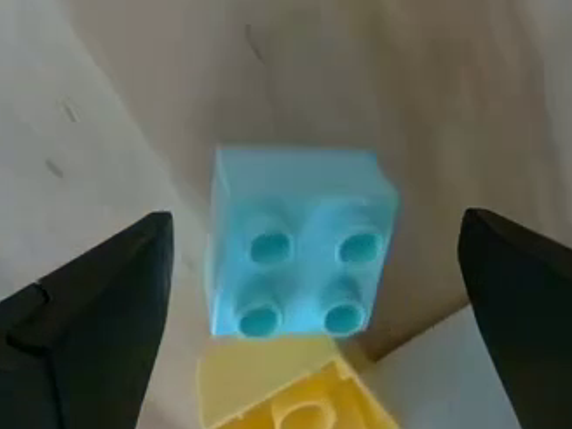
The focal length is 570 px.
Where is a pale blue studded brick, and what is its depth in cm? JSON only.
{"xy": [302, 199], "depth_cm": 9.6}
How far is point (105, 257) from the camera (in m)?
0.08
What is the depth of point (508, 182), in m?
0.13
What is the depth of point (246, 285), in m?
0.10
